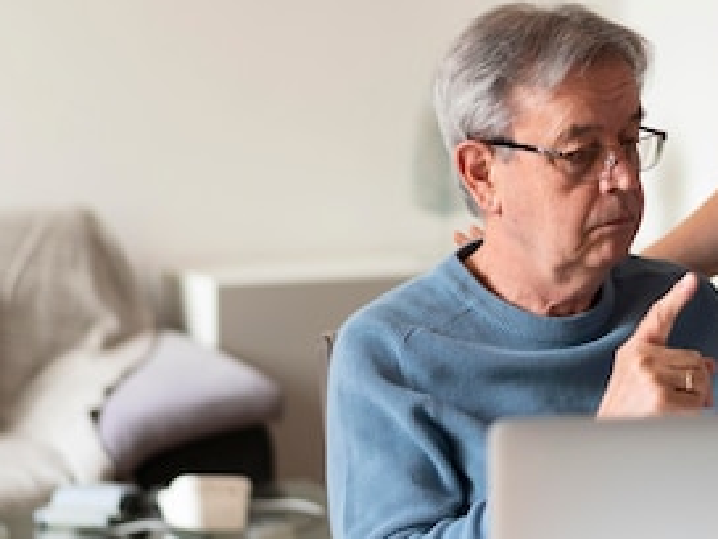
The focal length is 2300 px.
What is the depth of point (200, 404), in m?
4.441
